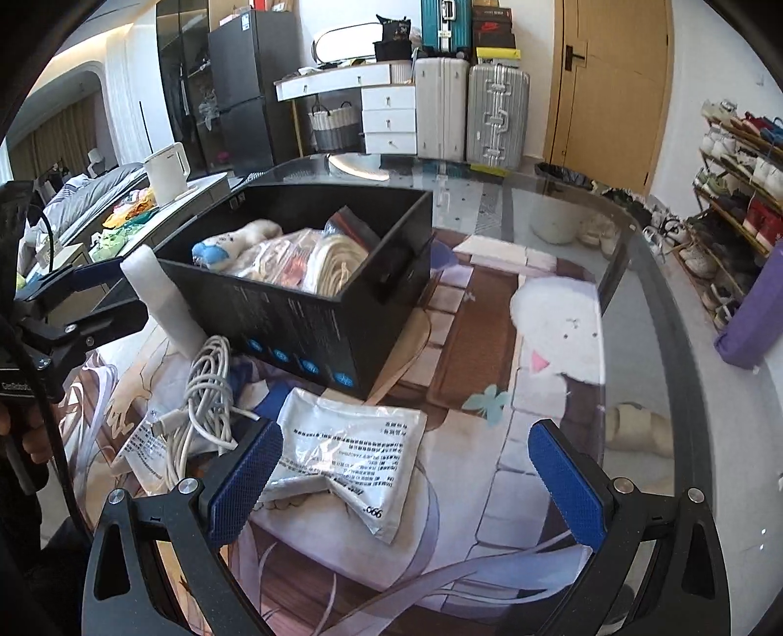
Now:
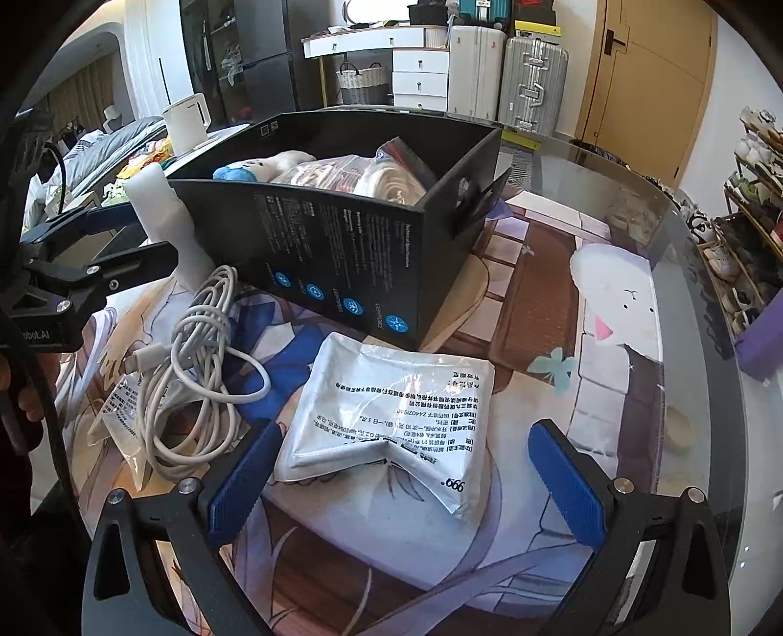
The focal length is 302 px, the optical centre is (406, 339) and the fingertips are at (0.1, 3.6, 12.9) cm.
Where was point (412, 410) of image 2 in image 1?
[351, 452]
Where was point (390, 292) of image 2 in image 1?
[333, 357]
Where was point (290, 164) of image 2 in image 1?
[256, 237]
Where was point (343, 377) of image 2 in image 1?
[300, 424]
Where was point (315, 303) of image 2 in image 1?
[283, 363]
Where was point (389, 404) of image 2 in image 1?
[333, 447]
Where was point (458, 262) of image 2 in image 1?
[401, 317]
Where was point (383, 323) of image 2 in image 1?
[334, 379]
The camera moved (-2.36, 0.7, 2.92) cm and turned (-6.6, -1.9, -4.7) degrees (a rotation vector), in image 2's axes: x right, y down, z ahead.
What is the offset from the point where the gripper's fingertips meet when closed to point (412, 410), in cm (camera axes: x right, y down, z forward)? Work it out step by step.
Match in image 1: (351, 452)
Lens distortion: too large to triangulate
Depth by eye ≈ 11.2 cm
Right of the camera = (x - centre x) · depth / focal length = (412 - 406) · 11.2 / 302 = 0.2 cm
Down from the camera = (y - centre y) · depth / focal length = (410 - 339) · 11.2 / 302 = 2.6 cm
Offset = (right, down, depth) - fingertips = (0.2, 2.6, 11.2) - (0.1, 3.6, 12.9) = (0.1, -1.0, -1.7) cm
Between the fingers? maybe
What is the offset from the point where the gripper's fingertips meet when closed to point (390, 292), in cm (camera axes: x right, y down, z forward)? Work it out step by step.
Match in image 1: (333, 357)
Lens distortion: small
Corrected for the turn = (333, 357) rotated by (6.6, 1.9, 4.7) degrees = (344, 317)
Shift in x = 344 - 390 = -46 px
Pixels from centre = 344 - 406 = -62 px
Depth = (focal length · move right - pixels from centre · move ahead) / shift = (302 · (-2.36) - (-62) · 2.92) / (-46) = (-712.72 - (-181.04)) / (-46) = -531.68 / (-46) = 11.6 cm
Right of the camera = (x - centre x) · depth / focal length = (390 - 406) · 11.6 / 302 = -0.6 cm
Down from the camera = (y - centre y) · depth / focal length = (292 - 339) · 11.6 / 302 = -1.8 cm
Offset = (right, down, depth) - fingertips = (-0.6, -1.8, 11.6) - (0.1, 3.6, 12.9) = (-0.7, -5.4, -1.3) cm
Between the fingers? no
